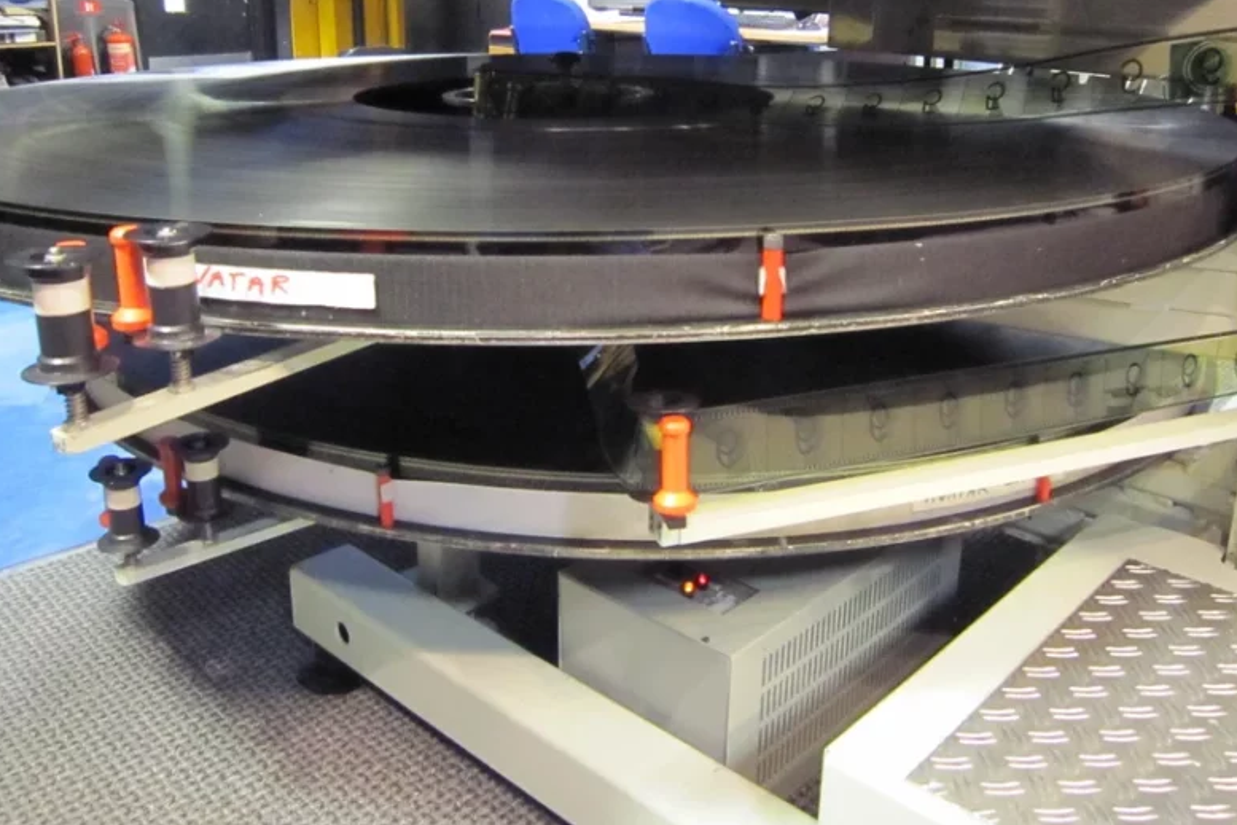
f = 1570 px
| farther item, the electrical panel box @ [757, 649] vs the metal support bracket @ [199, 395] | The electrical panel box. |
